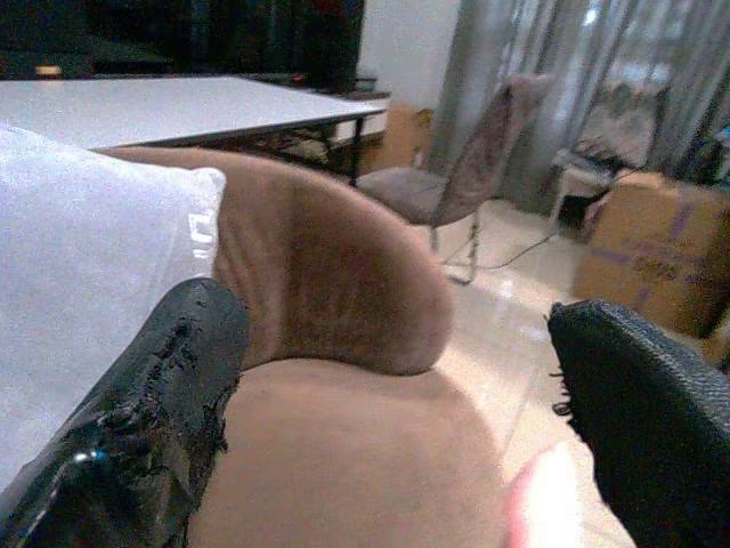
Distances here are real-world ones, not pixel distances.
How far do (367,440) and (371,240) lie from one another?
1.082 feet

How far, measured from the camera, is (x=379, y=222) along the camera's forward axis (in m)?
0.831

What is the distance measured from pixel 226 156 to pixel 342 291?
1.026 feet

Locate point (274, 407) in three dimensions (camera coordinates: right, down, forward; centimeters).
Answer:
(-14.2, 21.8, 74.6)

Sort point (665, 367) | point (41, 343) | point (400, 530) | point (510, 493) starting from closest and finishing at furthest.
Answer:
1. point (665, 367)
2. point (41, 343)
3. point (400, 530)
4. point (510, 493)

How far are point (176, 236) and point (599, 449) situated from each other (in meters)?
0.418

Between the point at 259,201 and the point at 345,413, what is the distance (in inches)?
15.05

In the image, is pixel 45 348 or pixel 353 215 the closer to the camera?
pixel 45 348

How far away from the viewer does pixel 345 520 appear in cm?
56.8

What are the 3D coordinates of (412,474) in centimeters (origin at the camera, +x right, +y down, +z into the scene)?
(6.9, 28.2, 64.4)

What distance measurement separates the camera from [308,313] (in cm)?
84.3

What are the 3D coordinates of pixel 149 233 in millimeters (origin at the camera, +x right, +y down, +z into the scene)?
(-196, -35, 427)

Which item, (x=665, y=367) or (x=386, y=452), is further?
(x=386, y=452)

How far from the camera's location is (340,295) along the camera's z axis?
32.70 inches

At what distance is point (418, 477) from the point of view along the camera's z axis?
0.639 metres

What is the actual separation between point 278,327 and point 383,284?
20.5cm

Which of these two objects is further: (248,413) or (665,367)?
(248,413)

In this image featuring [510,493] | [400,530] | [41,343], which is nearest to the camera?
[41,343]

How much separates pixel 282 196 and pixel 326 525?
1.698 ft

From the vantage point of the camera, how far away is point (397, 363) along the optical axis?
33.57 inches

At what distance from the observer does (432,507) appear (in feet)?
1.988

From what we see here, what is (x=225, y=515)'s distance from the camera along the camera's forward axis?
0.561m

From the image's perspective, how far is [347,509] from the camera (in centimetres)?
58.1
